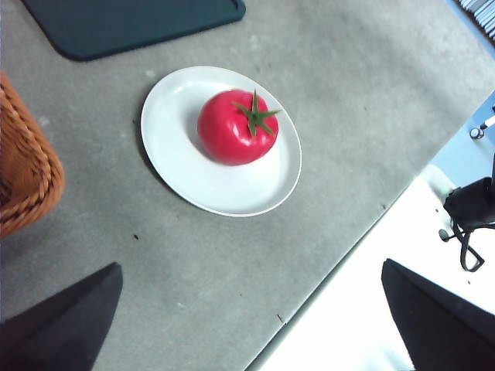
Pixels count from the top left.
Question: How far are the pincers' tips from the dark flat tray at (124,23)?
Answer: About 38.2 cm.

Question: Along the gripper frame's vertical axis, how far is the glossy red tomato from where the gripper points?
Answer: Up 0.5 cm.

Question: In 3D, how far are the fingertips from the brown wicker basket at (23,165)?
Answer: About 22.2 cm.

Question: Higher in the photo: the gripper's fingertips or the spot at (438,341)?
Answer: The gripper's fingertips.

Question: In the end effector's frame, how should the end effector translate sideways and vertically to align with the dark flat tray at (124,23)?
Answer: Left 14.7 cm and up 10.4 cm.

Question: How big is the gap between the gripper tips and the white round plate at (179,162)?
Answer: About 26.1 cm.

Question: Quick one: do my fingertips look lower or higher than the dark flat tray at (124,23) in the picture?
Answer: Lower.

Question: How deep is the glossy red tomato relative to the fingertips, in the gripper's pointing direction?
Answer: About 23.3 cm.

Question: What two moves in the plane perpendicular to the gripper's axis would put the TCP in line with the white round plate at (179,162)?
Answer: Left 7.9 cm and down 3.4 cm.

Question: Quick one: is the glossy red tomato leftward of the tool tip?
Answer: Yes.

